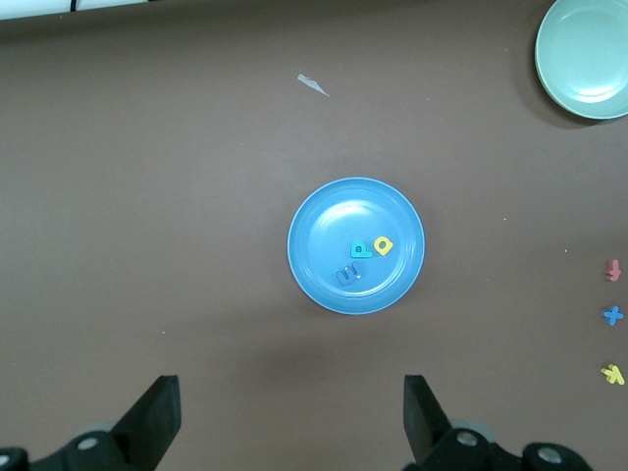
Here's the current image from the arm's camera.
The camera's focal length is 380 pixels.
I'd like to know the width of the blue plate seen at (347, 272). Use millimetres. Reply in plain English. The real-world width of the blue plate seen at (347, 272) is close to 197 mm.
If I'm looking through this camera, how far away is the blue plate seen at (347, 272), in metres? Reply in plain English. The distance between the lens and the blue plate seen at (347, 272) is 0.561 m.
